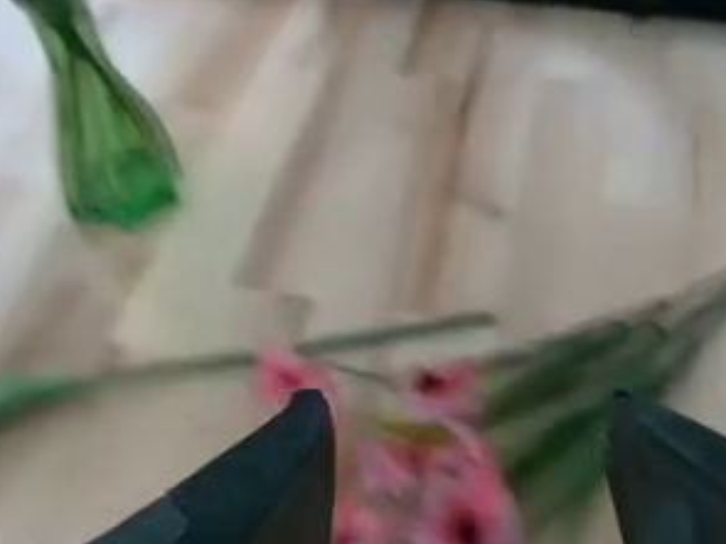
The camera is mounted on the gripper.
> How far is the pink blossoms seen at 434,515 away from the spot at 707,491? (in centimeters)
21 centimeters
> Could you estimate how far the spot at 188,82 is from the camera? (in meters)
0.51 meters
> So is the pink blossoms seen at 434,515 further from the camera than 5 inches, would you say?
yes
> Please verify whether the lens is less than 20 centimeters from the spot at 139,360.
no
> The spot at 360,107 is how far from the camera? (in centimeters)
49 centimeters
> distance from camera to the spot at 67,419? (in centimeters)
35 centimeters
